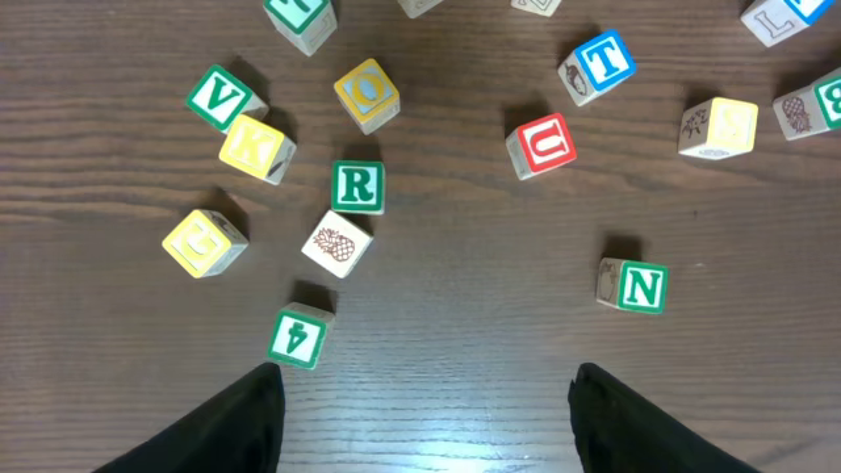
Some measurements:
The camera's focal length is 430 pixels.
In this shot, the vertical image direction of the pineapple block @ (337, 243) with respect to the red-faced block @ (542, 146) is down.
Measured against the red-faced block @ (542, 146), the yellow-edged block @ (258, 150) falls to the left in the image.
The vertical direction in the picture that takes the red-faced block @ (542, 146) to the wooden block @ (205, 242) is down.
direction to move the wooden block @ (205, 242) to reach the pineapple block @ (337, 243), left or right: right
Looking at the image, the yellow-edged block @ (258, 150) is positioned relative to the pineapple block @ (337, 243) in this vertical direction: up.
